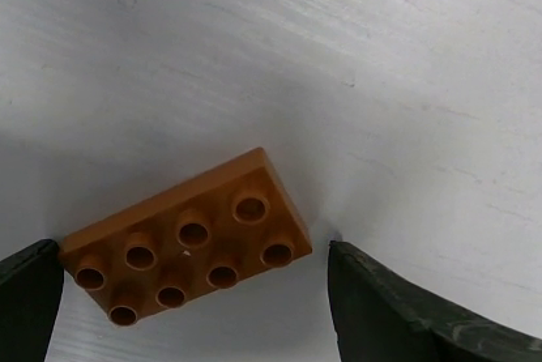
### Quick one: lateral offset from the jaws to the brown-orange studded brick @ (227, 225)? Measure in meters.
Approximately 0.010 m right.

